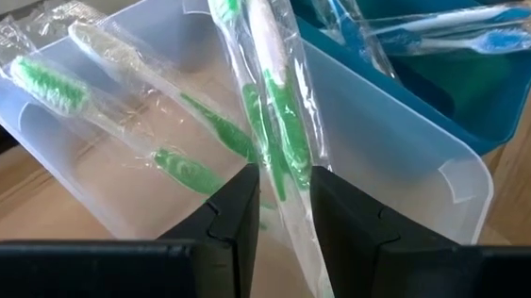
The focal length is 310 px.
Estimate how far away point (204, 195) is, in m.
0.143
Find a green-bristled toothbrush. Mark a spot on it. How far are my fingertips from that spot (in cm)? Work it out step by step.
Where the fingertips would meet: at (285, 184), depth ≈ 11.0 cm
Green-bristled toothbrush: at (271, 53), depth ≈ 15.3 cm
Forward = object depth − fingertip depth = 15.3 − 11.0 = 4.3 cm
Right of the fingertips ≈ -0.3 cm
Down from the fingertips ≈ -5.8 cm
Total distance = √(forward² + right² + down²) = √(4.3² + (-0.3)² + (-5.8)²) = 7.2 cm
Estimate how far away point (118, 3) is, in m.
1.540
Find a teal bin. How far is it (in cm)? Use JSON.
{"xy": [466, 89], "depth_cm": 24.3}
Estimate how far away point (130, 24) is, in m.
0.155
